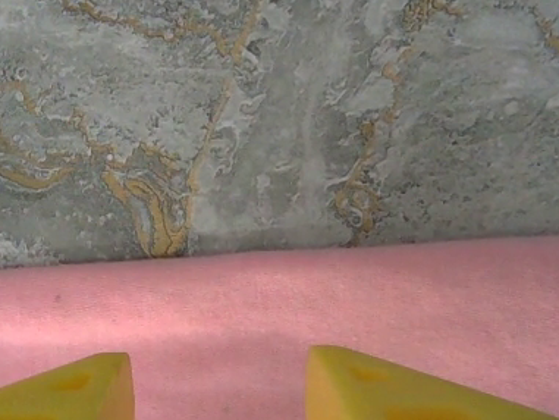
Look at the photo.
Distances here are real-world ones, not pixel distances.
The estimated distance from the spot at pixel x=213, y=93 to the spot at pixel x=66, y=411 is 8.8 cm.
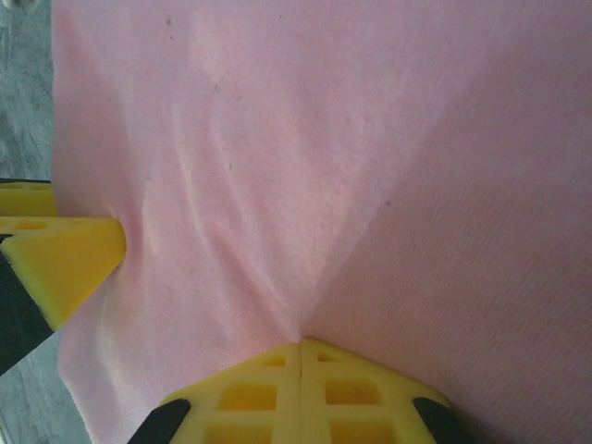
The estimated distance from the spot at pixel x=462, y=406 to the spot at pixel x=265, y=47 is 8.5 cm.
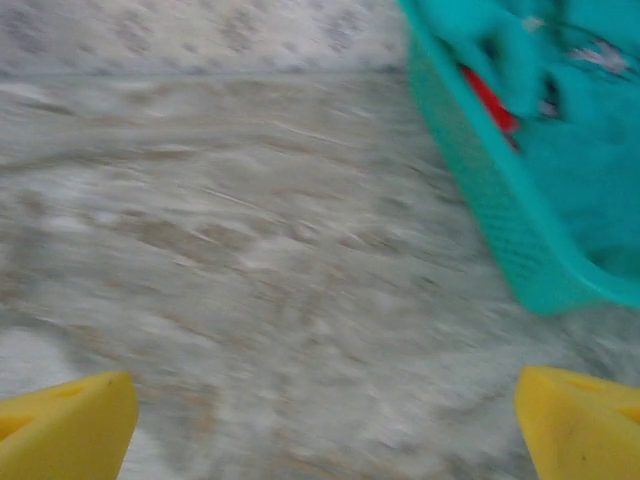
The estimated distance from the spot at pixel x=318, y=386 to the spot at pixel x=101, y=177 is 26.7 cm.
